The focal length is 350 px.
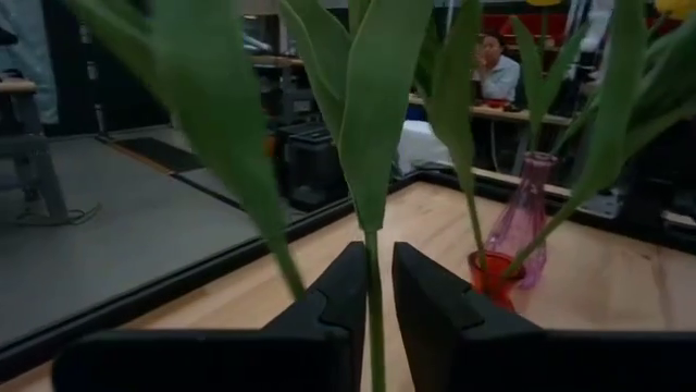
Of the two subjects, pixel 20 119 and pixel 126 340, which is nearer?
pixel 126 340

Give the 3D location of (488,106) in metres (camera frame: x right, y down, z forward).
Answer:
(1.075, -0.722, 2.725)

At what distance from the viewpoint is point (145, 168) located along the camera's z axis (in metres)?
3.095

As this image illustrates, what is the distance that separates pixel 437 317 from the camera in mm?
66

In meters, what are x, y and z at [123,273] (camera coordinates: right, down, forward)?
(-1.105, 0.363, 1.700)

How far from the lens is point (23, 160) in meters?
2.138

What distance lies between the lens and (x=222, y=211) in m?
2.430

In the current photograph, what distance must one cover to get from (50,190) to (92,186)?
18.86 inches

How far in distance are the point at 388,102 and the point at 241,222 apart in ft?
7.603

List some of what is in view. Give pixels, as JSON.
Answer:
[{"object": "thin green tulip stem", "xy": [375, 285]}]

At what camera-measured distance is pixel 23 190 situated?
230.8cm

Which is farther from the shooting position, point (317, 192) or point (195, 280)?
point (317, 192)

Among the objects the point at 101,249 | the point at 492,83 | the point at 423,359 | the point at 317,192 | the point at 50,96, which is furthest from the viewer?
the point at 50,96

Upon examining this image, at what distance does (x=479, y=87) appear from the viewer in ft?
9.566

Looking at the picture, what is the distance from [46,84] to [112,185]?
5.503 ft

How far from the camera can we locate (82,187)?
2.618m

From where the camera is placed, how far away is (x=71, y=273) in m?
1.668

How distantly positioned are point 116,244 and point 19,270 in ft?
1.326
